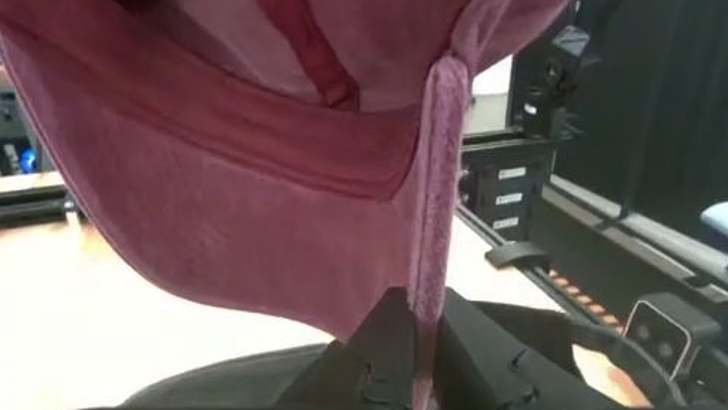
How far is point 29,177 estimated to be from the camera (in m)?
0.688

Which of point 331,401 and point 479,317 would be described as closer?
point 331,401

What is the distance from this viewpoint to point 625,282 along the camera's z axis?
72.46 inches

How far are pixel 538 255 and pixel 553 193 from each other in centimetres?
237.6

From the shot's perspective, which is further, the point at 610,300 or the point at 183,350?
the point at 610,300

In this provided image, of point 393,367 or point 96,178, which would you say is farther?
point 96,178

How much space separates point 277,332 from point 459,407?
1.048 ft

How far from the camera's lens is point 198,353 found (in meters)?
0.358

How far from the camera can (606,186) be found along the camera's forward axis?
7.983 feet

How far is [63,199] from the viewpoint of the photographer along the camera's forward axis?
58.5 centimetres

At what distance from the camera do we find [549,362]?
6.8 centimetres

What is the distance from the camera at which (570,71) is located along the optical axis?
0.689 meters

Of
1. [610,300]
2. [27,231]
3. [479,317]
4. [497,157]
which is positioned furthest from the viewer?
[610,300]

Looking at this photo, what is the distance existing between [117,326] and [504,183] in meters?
0.546

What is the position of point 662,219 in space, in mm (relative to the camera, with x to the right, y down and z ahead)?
(1353, 65, 2134)

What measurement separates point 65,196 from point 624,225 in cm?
228.7

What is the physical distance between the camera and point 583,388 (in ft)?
0.202

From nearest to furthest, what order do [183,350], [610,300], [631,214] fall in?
[183,350]
[610,300]
[631,214]

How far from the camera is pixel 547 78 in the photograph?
712mm

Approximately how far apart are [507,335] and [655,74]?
2.390m

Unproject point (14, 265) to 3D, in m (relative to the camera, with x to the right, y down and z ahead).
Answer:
(-0.344, 0.060, 0.480)

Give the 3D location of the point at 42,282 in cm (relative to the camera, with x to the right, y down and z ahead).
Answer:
(-29.9, 7.2, 45.3)

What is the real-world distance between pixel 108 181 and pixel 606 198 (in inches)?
104.32
